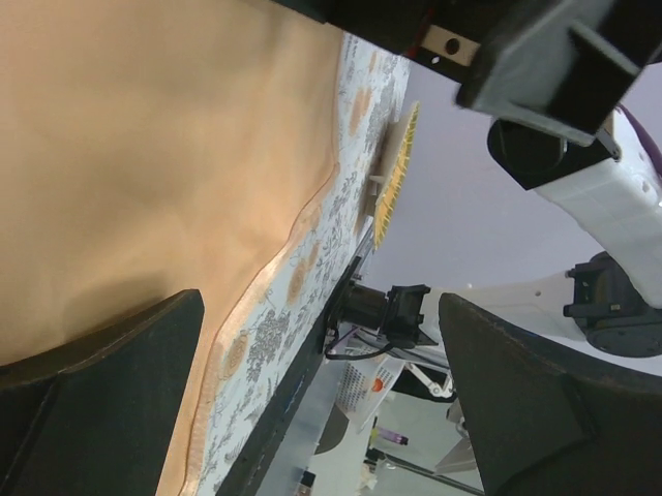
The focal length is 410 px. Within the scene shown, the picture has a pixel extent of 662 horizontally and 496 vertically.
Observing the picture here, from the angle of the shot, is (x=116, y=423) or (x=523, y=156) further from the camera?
(x=523, y=156)

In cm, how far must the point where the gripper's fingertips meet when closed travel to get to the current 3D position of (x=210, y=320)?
7.0

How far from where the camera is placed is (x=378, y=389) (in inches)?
46.52

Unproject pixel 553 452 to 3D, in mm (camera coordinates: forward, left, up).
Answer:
(76, -44, -38)

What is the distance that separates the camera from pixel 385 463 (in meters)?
2.94

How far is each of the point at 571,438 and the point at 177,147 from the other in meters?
0.13

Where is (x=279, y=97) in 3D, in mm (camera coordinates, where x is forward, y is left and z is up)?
(198, 21, 76)

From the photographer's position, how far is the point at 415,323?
0.56 metres

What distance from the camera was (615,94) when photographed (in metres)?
0.12

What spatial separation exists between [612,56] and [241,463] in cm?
35.2

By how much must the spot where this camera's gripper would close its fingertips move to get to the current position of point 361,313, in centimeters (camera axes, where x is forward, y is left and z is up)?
(45.4, -5.9, -7.4)

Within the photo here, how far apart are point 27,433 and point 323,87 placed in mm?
240

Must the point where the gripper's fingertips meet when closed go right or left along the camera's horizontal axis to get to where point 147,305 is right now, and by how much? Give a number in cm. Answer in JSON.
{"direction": "left", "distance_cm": 6.0}

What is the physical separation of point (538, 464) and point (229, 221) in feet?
0.47

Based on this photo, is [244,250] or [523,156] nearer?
[244,250]

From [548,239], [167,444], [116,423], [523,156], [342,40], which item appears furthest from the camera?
[548,239]

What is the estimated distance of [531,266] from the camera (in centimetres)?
79.0

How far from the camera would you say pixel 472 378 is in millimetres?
116

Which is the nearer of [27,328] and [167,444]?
[27,328]

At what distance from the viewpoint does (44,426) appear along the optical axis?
2.62 inches

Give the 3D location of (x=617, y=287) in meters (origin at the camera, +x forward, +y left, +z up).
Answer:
(0.382, -0.280, -0.034)

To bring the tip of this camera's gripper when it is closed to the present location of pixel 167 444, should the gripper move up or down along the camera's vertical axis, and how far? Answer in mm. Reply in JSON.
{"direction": "down", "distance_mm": 39}

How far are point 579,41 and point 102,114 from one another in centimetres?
12.3

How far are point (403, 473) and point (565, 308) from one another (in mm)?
2971

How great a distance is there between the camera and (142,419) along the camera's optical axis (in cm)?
10.2

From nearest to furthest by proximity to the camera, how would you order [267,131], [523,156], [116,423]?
1. [116,423]
2. [267,131]
3. [523,156]

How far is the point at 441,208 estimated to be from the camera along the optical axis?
0.81 m
